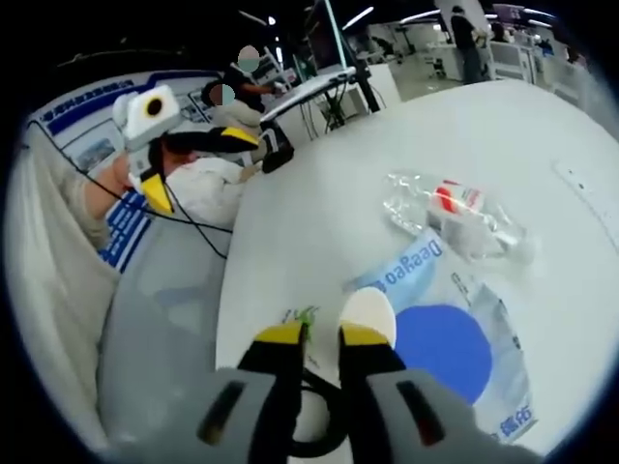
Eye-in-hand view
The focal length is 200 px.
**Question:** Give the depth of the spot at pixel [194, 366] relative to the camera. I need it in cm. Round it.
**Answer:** 22 centimeters

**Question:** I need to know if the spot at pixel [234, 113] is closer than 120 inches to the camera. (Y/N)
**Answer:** Y

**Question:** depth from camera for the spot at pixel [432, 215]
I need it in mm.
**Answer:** 159 millimeters

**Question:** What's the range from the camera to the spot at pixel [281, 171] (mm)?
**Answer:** 483 millimeters

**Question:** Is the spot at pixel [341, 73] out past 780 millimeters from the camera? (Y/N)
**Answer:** N

